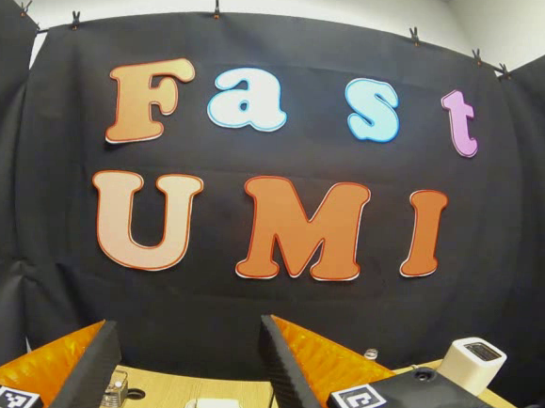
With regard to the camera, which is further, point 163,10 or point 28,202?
point 163,10

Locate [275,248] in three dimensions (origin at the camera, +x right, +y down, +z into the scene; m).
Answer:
(0.011, 0.137, 0.815)

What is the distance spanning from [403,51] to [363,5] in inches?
11.07

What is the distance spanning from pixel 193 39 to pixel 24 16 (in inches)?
23.69

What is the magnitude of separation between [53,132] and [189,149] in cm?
43.9

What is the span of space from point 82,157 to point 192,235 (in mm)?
442

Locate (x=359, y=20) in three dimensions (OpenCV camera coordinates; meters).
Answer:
(0.386, -0.755, 0.912)

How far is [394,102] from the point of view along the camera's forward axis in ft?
2.854

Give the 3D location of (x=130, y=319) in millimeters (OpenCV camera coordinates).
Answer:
(-405, 407, 778)

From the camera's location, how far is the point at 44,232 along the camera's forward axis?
0.709 m

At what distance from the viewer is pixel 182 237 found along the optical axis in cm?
78.1

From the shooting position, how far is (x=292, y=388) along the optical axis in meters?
0.089

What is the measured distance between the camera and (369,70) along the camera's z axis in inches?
34.24

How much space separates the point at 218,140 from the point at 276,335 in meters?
0.750

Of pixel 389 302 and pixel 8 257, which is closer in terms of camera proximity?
pixel 8 257

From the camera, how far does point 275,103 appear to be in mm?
831

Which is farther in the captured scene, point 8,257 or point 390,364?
point 390,364

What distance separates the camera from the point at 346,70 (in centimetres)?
86.1

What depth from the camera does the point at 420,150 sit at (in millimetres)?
872

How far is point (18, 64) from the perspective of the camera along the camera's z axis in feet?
1.899

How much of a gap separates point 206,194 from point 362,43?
785mm
